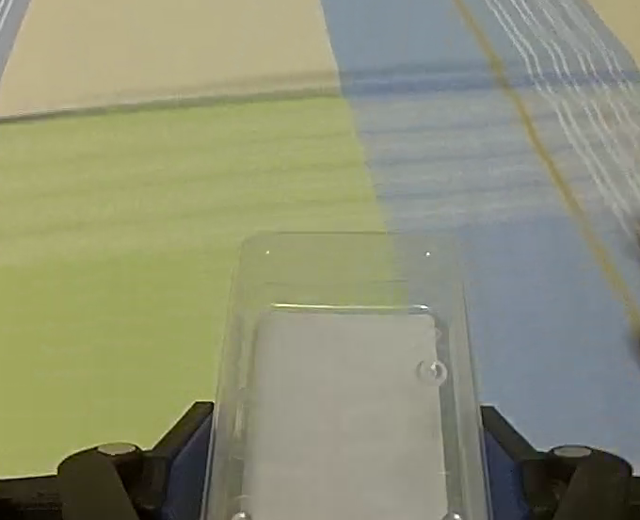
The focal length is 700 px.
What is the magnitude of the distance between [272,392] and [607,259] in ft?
0.43

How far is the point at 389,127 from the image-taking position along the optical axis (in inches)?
10.40

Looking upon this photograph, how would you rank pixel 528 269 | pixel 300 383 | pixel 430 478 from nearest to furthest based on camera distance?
pixel 430 478 < pixel 300 383 < pixel 528 269

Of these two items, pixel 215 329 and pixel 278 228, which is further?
pixel 278 228

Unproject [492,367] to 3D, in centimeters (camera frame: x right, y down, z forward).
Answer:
(5.0, 3.1, 19.7)

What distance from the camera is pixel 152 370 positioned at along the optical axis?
7.60 inches

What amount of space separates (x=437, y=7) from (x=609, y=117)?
4.04 inches

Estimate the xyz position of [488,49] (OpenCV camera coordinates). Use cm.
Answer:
(7.5, -9.5, 30.2)

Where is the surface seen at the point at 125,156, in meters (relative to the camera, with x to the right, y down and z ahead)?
(-0.071, -0.037, 0.249)

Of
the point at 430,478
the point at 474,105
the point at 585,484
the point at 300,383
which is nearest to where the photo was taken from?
the point at 585,484

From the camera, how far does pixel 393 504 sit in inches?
5.46

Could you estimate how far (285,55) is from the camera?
0.959 ft

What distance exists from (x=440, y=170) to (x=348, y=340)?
0.10 metres

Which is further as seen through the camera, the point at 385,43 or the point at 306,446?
the point at 385,43

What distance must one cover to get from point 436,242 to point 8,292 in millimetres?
139

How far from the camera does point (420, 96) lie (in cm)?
27.7

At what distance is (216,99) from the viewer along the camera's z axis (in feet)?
0.89

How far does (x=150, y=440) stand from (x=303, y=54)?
0.594 feet

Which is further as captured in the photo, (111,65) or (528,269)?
(111,65)

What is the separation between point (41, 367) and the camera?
0.628 feet

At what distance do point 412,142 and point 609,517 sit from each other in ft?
0.64

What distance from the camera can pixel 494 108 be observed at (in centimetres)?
27.5

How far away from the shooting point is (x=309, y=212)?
0.23 meters
